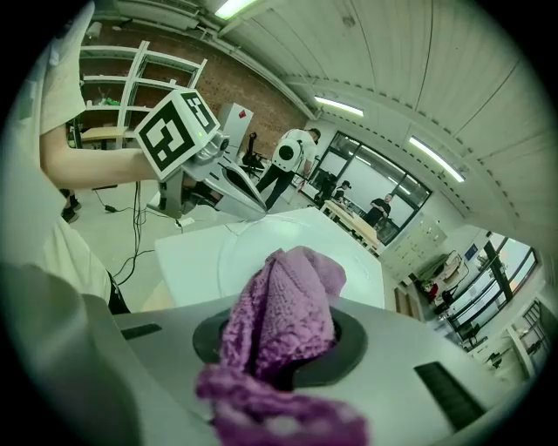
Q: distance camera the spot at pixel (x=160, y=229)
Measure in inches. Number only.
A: 43
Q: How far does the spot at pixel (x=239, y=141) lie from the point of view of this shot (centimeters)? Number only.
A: 258
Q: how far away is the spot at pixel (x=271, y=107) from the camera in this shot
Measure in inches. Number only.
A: 116
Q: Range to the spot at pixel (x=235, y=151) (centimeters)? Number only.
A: 269
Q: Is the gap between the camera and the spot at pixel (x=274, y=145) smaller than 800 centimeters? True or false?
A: True.
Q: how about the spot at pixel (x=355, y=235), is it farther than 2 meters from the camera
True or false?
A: True.
